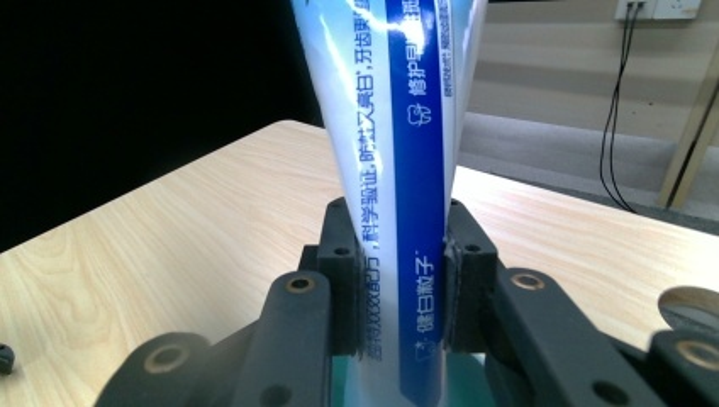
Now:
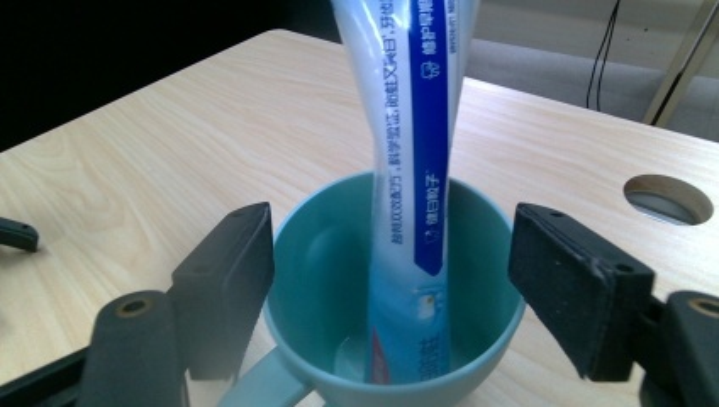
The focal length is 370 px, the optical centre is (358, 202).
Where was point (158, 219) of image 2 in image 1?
[145, 334]
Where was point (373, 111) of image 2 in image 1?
moved
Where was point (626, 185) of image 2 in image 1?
[660, 299]
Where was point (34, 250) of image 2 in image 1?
[9, 372]
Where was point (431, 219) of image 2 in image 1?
moved
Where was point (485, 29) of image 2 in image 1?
[491, 105]
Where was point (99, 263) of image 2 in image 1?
[73, 390]
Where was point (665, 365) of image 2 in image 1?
on the gripper
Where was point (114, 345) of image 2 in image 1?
on the gripper
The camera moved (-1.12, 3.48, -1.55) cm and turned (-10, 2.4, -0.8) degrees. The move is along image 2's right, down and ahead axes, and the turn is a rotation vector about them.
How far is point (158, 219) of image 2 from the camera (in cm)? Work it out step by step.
In image 1: (145, 334)
Lens distortion: small
Corrected for the turn = (145, 334) rotated by (10, -2.4, 0.8) degrees = (133, 264)
Disparity in y = 264 − 219 = 45 px
Pixels from centre = 264 − 202 = 62 px
Depth = (focal length × move down − pixels from centre × move ahead) / disparity = (370 × 3.48 − 62 × (-1.55)) / 45 = (1287.6 − (-96.1)) / 45 = 1383.7 / 45 = 30.7 cm
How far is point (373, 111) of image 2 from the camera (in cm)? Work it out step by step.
In image 1: it moved, so can't triangulate
Depth ≈ 11.1 cm
